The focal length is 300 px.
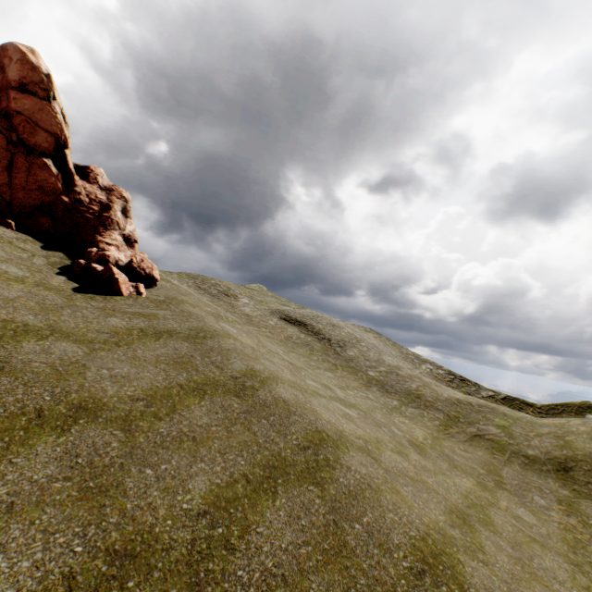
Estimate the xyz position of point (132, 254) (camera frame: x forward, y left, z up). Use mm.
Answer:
(15883, 8760, 2209)

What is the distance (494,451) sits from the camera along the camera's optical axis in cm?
1778

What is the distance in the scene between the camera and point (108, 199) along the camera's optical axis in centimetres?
1645

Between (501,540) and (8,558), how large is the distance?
1197cm

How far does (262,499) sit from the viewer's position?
5906mm

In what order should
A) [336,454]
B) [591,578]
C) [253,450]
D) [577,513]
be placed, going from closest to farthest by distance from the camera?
[253,450], [336,454], [591,578], [577,513]

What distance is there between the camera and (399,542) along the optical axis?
237 inches

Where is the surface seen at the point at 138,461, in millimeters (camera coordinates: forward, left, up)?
(5762, 3070, -3214)

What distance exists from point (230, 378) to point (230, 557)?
16.2 ft

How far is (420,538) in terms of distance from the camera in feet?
20.6

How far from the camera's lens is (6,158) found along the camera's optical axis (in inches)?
497

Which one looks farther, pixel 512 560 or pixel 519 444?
pixel 519 444

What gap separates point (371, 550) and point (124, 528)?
4.44m

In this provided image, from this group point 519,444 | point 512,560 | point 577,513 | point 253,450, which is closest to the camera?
point 253,450

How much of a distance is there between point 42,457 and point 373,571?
6198 mm

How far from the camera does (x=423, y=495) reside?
28.3 feet

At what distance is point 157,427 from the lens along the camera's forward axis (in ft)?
21.7

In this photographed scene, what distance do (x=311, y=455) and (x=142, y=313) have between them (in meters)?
8.07

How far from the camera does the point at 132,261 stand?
1308cm

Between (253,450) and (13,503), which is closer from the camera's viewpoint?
(13,503)

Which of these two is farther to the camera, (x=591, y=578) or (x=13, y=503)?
(x=591, y=578)

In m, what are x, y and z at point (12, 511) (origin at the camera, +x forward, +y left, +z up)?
(4.35, 4.16, -3.17)

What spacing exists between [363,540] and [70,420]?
6296 mm
